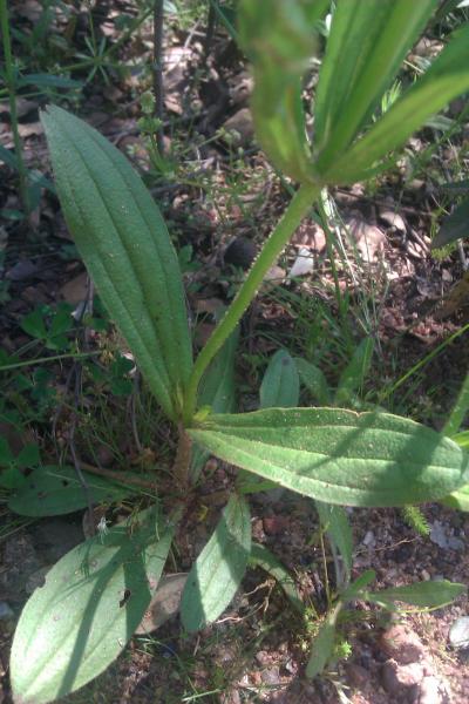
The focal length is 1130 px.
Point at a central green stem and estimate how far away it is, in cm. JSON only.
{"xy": [250, 289], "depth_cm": 29.6}
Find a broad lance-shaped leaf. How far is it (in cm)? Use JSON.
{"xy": [123, 250], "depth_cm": 34.0}
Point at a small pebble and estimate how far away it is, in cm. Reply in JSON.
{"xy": [402, 644], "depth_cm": 35.3}
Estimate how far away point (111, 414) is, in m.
0.377
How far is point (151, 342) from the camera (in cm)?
34.1
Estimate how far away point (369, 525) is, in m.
0.379
